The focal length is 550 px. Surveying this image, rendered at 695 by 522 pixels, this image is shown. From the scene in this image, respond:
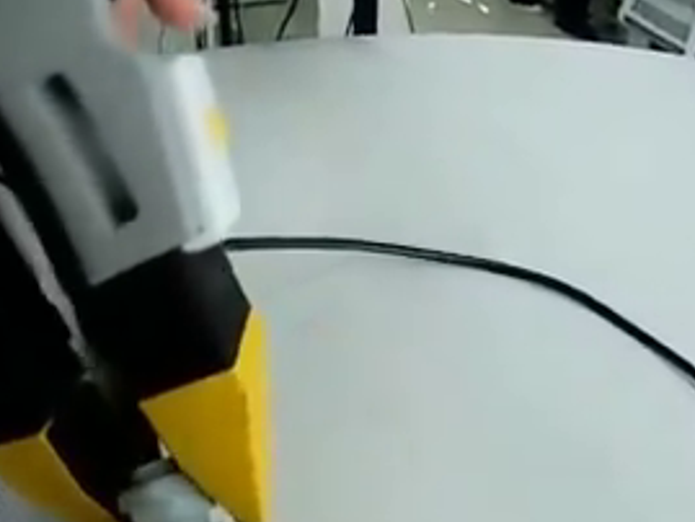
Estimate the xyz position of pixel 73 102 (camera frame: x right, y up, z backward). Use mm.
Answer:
(-40, 25, -72)

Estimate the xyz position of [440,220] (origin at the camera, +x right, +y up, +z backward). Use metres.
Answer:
(0.062, 0.027, -0.358)

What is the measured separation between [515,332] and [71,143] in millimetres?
267

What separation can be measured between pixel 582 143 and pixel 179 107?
47.9 cm

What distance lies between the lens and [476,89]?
52.5 cm

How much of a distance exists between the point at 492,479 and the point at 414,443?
0.041 metres

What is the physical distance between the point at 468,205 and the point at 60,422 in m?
0.321

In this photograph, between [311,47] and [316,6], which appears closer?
[311,47]

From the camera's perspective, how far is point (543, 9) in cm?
362.0

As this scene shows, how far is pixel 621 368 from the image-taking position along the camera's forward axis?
0.288 m

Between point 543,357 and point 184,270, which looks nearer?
point 184,270

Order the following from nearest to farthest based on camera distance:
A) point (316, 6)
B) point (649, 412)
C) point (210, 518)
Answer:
point (210, 518)
point (649, 412)
point (316, 6)

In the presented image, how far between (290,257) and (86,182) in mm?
241

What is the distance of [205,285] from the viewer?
0.090 meters

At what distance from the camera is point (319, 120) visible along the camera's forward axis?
1.444 feet

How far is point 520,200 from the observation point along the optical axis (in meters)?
0.391

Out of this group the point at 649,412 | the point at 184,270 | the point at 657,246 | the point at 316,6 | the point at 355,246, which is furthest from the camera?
the point at 316,6

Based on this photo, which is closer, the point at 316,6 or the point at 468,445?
the point at 468,445

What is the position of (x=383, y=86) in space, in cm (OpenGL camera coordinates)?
(4.0, 16.4, -50.2)

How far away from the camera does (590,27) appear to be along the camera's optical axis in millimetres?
3101

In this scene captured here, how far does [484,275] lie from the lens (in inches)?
12.83

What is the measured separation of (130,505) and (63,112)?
0.082m

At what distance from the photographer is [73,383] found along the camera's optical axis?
0.327ft
